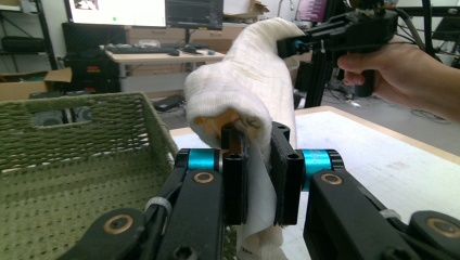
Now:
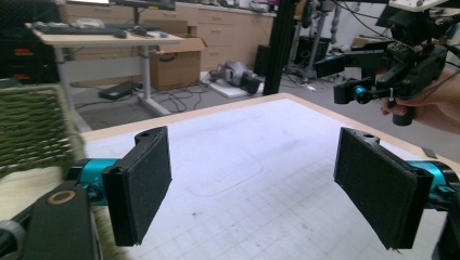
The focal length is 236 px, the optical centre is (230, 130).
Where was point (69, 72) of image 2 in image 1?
[129, 85]
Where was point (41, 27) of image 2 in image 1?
[111, 48]
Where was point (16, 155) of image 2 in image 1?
[110, 144]
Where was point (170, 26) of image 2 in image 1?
[216, 44]
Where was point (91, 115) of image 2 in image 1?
hidden
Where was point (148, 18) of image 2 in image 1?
[196, 38]
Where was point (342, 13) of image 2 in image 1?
hidden
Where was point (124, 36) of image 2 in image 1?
[177, 54]
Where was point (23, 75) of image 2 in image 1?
[91, 88]
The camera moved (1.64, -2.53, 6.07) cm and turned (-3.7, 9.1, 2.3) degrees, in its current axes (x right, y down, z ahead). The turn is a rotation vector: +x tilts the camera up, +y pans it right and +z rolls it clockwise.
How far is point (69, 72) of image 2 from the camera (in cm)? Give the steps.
Same point in image 1: (129, 85)
Lens distortion: small
With the camera's turn undone = (129, 85) rotated by (3.7, -9.1, -2.3) degrees = (77, 70)
Parallax in x = 77 - 69 = 8 px, too small to triangulate
Depth by eye ~ 162.9 cm
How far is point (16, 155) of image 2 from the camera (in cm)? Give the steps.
Same point in image 1: (110, 144)
Lens distortion: small
With the camera's turn undone = (110, 144) rotated by (3.7, -9.1, -2.3) degrees = (59, 135)
Parallax in x = 59 - 16 = 43 px
Pixels from centre = 59 - 230 = -171 px
Depth = (focal length * move right - pixels from centre * move ahead) / parallax = (236 * 1.64 - (-171) * 6.07) / 43 = (387.04 - (-1037.97)) / 43 = 1425.01 / 43 = 33.1 cm
